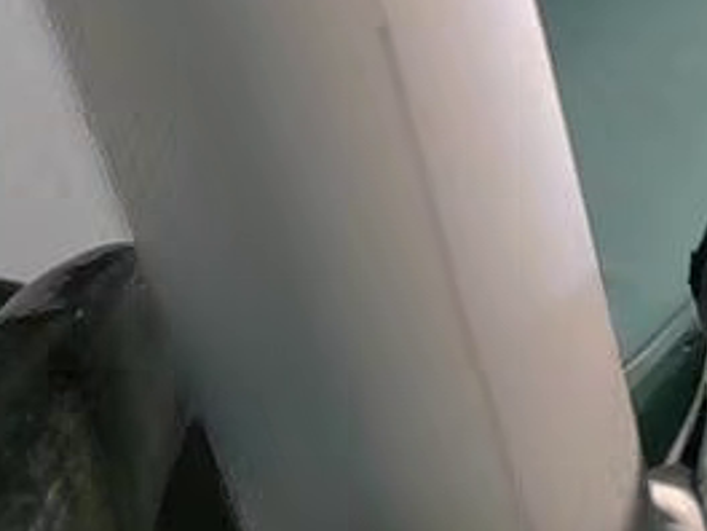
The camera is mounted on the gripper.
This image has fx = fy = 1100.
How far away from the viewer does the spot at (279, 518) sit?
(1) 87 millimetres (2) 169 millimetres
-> 1
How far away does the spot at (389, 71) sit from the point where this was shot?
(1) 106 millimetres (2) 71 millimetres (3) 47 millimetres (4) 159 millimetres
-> 2
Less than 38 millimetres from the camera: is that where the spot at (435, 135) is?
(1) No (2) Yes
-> 1
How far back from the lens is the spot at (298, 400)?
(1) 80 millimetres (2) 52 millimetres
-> 1
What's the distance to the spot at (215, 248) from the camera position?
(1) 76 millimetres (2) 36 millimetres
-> 1
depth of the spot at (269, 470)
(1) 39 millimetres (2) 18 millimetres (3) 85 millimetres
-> 3
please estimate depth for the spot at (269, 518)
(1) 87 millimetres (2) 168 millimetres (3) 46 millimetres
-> 1
